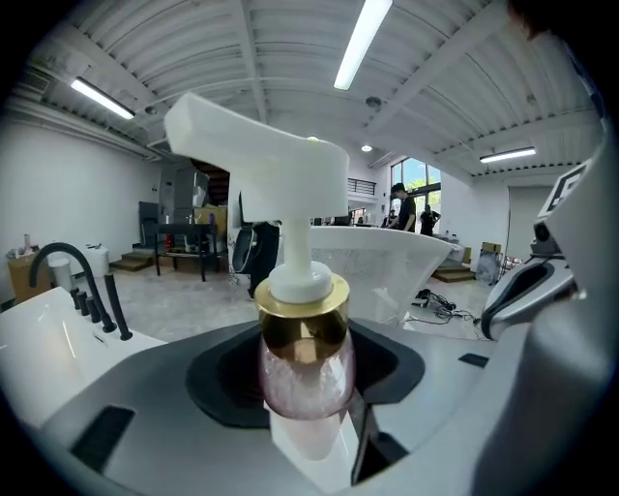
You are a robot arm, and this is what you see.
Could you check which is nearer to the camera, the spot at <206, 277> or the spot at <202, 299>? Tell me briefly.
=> The spot at <202, 299>, by the look of it.
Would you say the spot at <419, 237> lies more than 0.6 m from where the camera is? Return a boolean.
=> False
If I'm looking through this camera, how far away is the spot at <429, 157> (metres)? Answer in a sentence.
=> The spot at <429, 157> sits about 2.45 m away.
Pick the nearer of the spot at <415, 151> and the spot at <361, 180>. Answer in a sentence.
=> The spot at <415, 151> is the nearer one.
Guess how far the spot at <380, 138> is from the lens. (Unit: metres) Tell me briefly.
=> Somewhere near 2.32 m.
